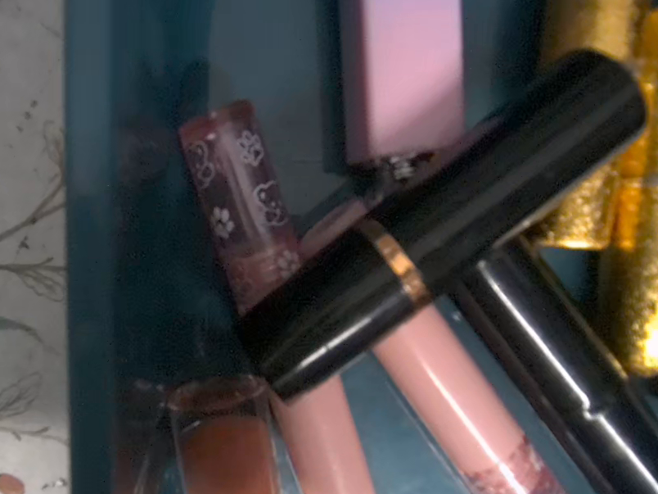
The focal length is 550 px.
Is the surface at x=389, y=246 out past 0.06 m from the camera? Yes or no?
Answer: yes
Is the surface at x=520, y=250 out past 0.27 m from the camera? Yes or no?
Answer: no
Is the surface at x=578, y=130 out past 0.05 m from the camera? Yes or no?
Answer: yes
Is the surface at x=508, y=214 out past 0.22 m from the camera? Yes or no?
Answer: no
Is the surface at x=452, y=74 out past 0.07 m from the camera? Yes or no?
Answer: yes
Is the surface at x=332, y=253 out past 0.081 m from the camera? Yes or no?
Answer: yes
